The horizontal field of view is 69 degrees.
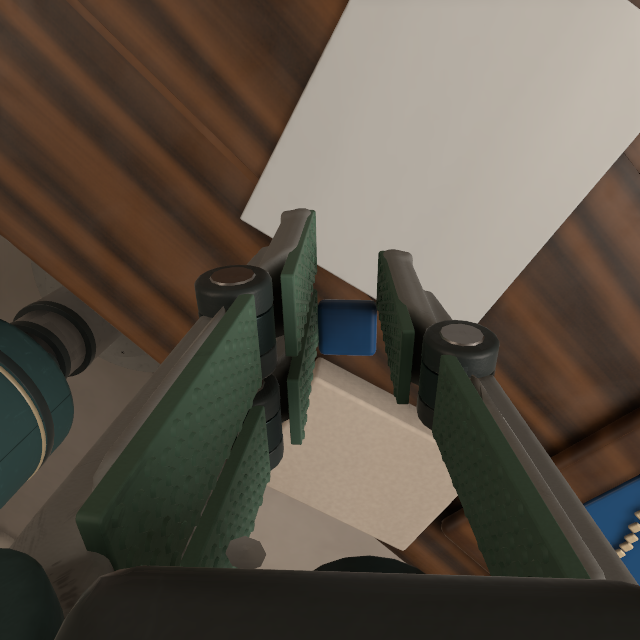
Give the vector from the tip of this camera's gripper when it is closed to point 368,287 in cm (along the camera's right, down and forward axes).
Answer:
(3.1, -2.2, 22.1)

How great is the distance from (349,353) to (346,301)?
24mm

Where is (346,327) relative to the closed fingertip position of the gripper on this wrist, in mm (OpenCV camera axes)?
(1, 10, 25)

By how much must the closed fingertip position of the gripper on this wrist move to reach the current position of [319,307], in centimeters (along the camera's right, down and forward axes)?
(-1.1, 0.1, 2.3)

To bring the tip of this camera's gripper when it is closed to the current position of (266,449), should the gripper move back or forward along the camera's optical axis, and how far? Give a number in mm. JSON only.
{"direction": "back", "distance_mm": 42}

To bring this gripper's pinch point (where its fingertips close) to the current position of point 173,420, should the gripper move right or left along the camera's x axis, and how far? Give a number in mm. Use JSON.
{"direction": "left", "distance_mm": 34}

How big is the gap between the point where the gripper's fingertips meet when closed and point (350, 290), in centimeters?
22.9

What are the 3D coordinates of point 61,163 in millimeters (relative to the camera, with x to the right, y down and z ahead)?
(-214, -130, 383)

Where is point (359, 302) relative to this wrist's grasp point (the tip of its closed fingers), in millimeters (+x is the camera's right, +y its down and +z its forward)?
(7, -1, 23)

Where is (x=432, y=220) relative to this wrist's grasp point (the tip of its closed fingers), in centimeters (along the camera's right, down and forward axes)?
(7.9, -7.2, 19.1)

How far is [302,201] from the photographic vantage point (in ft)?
1.217

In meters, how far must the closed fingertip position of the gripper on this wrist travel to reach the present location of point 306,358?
0.029

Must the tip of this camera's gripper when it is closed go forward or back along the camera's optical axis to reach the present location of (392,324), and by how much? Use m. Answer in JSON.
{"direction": "back", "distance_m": 0.025}

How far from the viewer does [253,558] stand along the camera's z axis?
0.027 m

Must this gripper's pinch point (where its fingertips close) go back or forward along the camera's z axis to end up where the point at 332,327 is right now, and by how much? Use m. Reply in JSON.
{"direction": "forward", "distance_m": 0.026}

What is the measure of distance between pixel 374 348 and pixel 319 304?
0.104 feet

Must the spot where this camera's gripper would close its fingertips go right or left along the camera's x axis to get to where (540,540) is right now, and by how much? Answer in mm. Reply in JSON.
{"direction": "right", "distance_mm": 24}

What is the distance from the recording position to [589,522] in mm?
80

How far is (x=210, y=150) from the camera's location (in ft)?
1.200

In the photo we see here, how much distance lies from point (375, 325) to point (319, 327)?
0.080 feet
